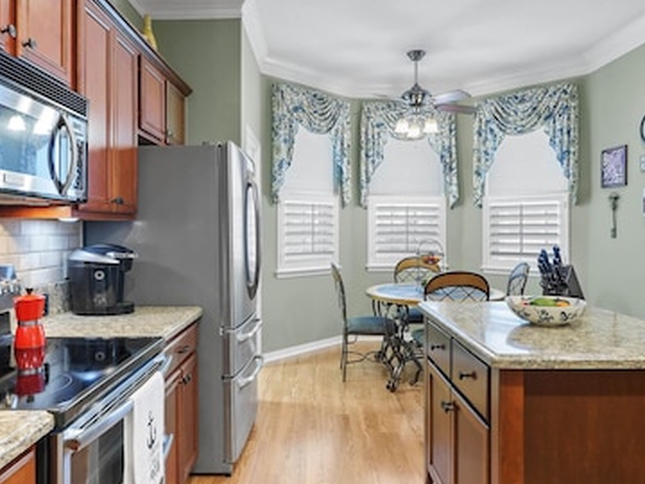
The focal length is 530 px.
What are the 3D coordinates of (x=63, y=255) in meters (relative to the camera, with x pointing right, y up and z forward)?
(-1.30, -0.06, 2.66)

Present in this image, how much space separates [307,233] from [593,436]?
3920 millimetres

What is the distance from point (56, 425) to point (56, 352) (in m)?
0.65

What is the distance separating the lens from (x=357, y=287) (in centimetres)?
596

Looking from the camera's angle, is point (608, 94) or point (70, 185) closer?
point (70, 185)

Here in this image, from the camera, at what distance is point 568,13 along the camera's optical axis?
13.3ft

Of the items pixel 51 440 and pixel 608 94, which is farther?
pixel 608 94

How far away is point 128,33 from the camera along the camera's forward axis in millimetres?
2622

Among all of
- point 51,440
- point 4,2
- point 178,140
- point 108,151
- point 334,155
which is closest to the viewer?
point 51,440

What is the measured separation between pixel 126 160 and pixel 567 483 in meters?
2.29

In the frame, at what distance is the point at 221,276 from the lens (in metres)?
2.81

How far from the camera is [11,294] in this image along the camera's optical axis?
2.09m

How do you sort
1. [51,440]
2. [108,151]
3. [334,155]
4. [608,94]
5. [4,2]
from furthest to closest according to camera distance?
[334,155] > [608,94] > [108,151] > [4,2] > [51,440]

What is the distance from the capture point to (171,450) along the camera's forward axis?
238 centimetres

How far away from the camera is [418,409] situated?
391 centimetres

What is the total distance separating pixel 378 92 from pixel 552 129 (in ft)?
6.03

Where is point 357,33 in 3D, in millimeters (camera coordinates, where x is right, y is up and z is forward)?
(289, 1744, 4397)

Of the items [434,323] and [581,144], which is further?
[581,144]

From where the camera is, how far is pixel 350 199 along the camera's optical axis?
5.84 meters

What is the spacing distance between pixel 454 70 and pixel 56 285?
14.3ft

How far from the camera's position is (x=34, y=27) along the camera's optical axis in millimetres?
1801

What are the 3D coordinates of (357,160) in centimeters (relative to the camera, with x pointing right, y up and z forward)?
(38, 91, 591)

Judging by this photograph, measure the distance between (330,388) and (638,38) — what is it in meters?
3.73
